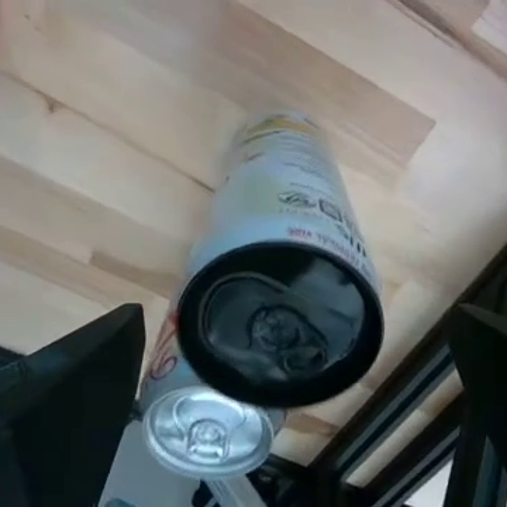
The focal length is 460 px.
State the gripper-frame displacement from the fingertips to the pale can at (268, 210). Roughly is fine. Left: 0 inches, up: 1 inch, forward: 1 inch
